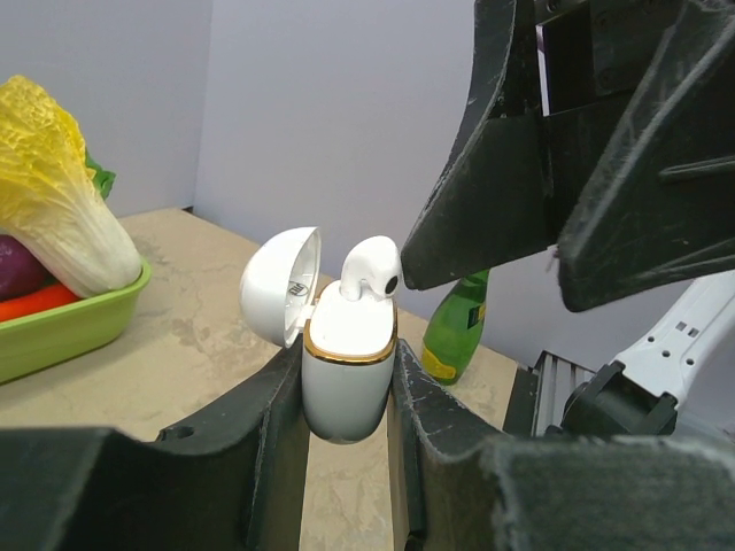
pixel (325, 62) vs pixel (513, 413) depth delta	14.6 cm.
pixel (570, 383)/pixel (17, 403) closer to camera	Pixel (17, 403).
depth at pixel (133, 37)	67.1 cm.
